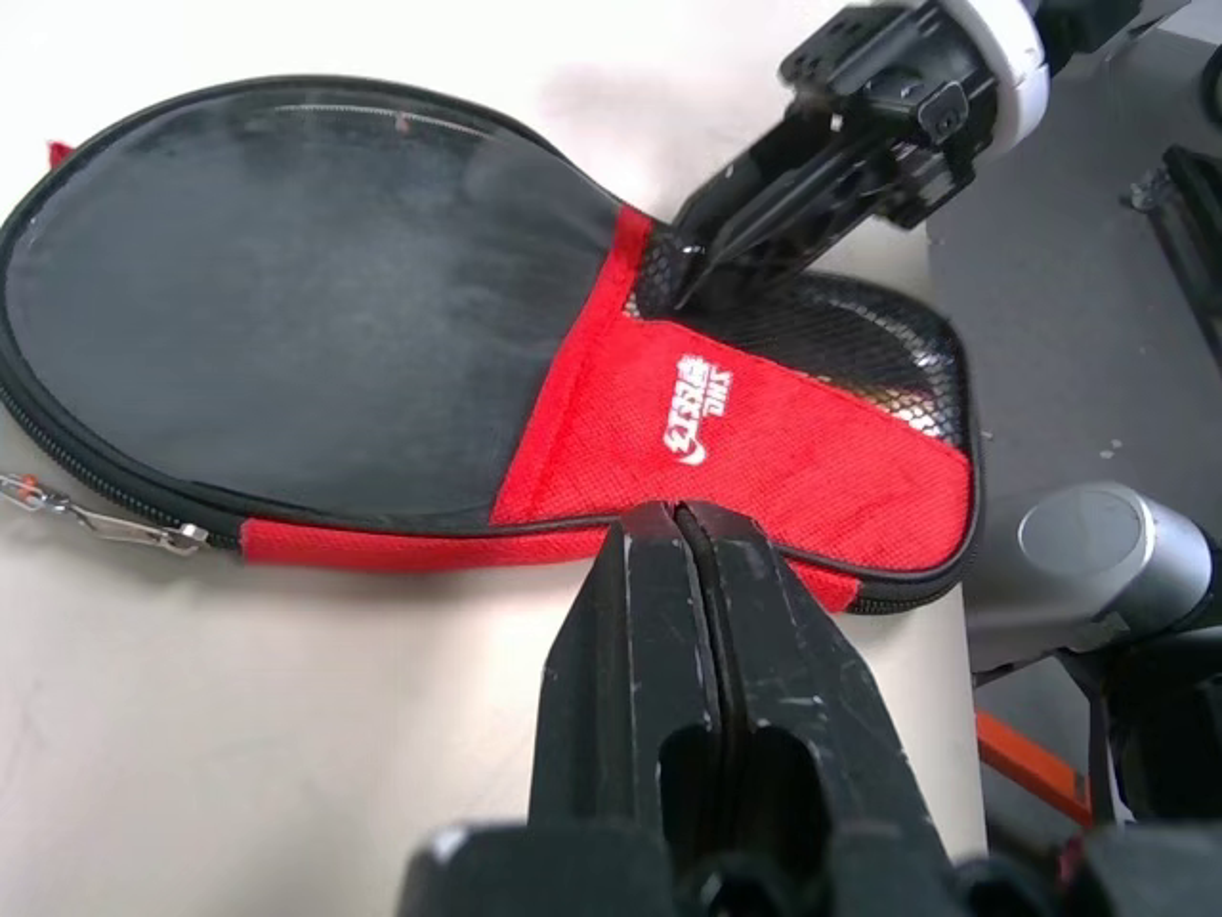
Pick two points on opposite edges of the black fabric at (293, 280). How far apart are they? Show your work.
Actual size ~ 14.4 cm
Opposite edges: (63, 176), (537, 392)
Size in the image = sqrt((537 - 63)**2 + (392 - 176)**2) = 521 px
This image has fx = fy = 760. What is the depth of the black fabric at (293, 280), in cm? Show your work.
Depth = focal length * actual size / size in the image = 760 * 14.4 / 521 = 21.0 cm
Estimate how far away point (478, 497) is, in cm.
18.4
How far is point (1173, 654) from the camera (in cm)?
33.2
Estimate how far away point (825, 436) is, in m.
0.209
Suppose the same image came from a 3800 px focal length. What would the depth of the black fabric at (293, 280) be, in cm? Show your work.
Depth = focal length * actual size / size in the image = 3800 * 14.4 / 521 = 105.0 cm
